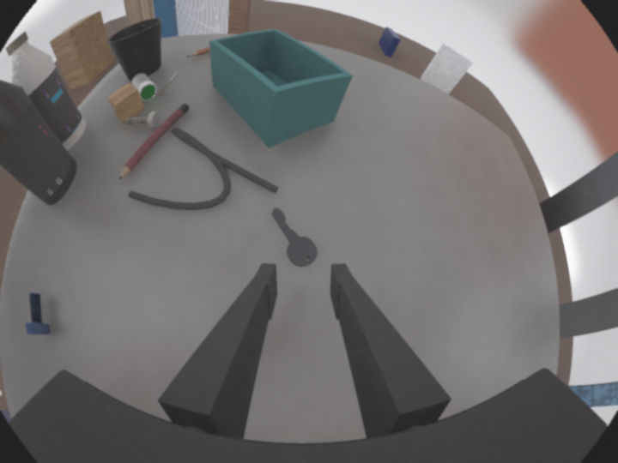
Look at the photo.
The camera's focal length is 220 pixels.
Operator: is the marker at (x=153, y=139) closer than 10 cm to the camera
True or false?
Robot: False.
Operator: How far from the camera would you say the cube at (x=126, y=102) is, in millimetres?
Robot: 171 mm.
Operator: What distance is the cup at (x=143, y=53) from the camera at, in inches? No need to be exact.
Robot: 7 in.
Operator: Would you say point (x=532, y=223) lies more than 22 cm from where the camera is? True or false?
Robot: True.
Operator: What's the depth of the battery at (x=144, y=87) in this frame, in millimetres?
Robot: 188 mm.
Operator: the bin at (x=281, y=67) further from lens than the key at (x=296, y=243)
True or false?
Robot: True.
